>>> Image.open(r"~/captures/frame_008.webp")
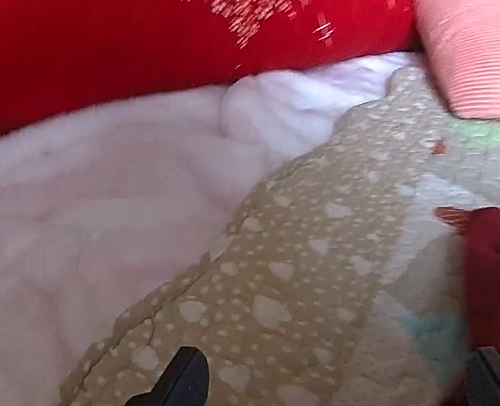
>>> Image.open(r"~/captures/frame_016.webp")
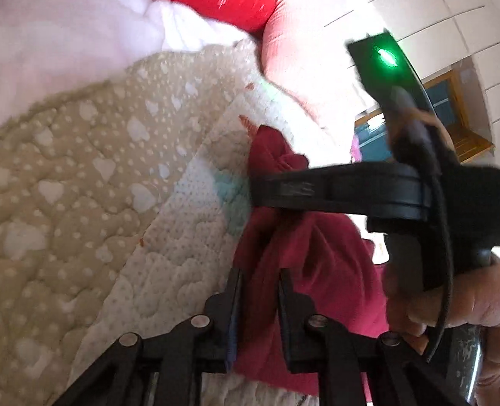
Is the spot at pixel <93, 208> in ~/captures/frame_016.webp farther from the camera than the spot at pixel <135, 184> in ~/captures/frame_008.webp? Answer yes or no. No.
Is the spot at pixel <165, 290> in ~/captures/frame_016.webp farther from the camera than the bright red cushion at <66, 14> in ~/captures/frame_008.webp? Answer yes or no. No.
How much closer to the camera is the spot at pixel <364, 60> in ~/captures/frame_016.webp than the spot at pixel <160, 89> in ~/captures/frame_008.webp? 24.1 centimetres.
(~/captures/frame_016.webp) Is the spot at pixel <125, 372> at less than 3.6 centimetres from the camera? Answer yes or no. No.
